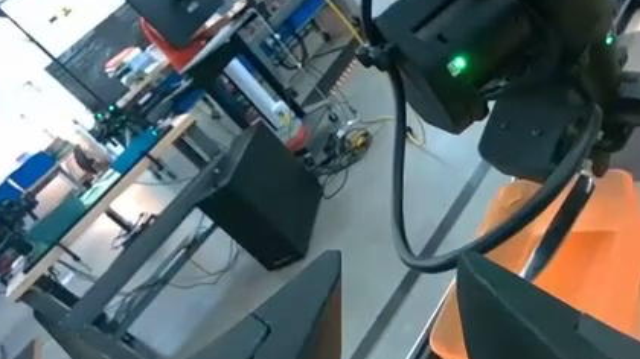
Of the spot at column 139, row 250 and the spot at column 483, row 347, the one farther from the camera is the spot at column 139, row 250.
Measured in 3D, the distance from the spot at column 348, row 338 to the spot at column 483, row 347 is 2.00m.
Of the spot at column 348, row 338 and the spot at column 38, row 114, the camera is farther from the spot at column 38, row 114.
